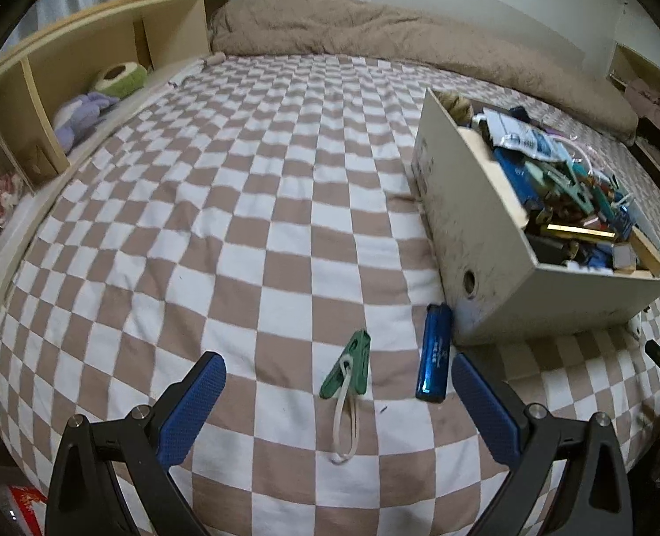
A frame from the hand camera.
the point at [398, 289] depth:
220 mm
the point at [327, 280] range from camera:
218 mm
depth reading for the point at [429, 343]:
188 mm
